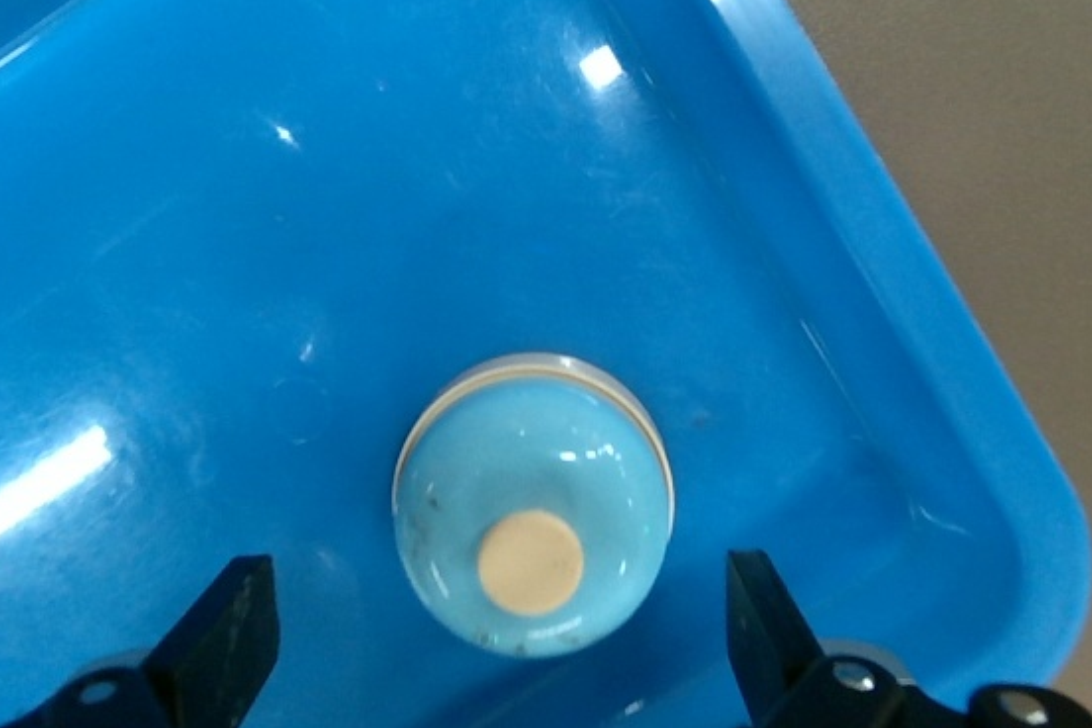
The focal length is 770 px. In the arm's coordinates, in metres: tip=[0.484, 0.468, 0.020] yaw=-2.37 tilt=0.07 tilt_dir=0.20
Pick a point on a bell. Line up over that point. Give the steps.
Bell: at (533, 505)
Spot straight below the gripper: (500, 566)
Error right in the picture: about 0.008 m
Error up in the picture: about 0.019 m
Picture right, in the arm's axes = (cos(yaw), sin(yaw)) = (cos(-2.37), sin(-2.37)) = (-0.717, -0.697)
Picture up, in the arm's axes = (-sin(yaw), cos(yaw)) = (0.697, -0.717)
Move = error right * picture right + error up * picture up = 0.008 * (-0.717, -0.697) + 0.019 * (0.697, -0.717) = (0.008, -0.019) m
Target = tip + move = (0.484, 0.468) + (0.008, -0.019) = (0.492, 0.449) m
Distance to move = sqrt(0.008^2 + (-0.019)^2) = 0.021 m
Already lined up (within 0.02 m)? 0.021 >= 0.02, so no
